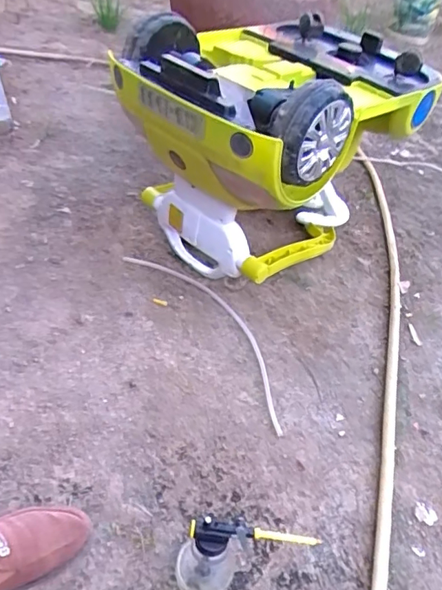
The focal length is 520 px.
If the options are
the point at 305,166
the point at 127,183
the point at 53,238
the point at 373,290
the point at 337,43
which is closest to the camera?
the point at 305,166

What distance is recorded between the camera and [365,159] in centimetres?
143.1

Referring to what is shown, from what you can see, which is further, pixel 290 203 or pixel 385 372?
pixel 385 372

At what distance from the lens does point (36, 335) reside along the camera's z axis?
1036mm

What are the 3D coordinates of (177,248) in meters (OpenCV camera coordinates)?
(-0.100, -0.107, 1.182)

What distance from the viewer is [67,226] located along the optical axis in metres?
1.305

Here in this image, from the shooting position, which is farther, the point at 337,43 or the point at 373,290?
the point at 373,290

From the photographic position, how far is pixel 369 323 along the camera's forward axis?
1076 mm

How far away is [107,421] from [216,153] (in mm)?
488

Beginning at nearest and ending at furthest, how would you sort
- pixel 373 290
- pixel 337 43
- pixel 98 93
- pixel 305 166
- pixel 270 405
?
1. pixel 305 166
2. pixel 270 405
3. pixel 337 43
4. pixel 373 290
5. pixel 98 93

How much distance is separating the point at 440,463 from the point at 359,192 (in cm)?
74.2

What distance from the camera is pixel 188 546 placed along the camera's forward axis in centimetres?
73.5

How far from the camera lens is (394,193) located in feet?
4.504

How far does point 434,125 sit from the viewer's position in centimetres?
157.9

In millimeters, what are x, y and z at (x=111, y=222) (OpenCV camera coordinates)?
(-277, -185, 1317)

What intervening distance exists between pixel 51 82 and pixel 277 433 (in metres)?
1.631

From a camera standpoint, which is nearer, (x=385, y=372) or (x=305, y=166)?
(x=305, y=166)

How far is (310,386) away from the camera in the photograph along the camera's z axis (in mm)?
959

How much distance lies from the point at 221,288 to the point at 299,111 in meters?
0.477

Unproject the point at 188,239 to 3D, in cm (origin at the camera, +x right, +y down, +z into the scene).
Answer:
(-7.1, -12.0, 113.0)

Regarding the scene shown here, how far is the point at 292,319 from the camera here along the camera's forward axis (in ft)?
3.519

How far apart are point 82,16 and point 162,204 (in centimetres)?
137.3

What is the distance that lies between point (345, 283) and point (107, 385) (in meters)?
0.564
